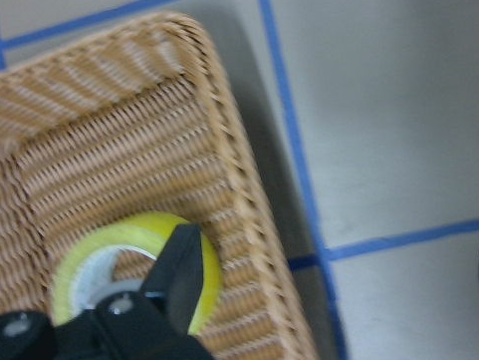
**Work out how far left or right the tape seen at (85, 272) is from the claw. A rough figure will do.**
179mm to the left

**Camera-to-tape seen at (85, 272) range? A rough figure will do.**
342mm

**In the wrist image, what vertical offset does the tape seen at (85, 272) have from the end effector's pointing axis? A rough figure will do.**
108mm down

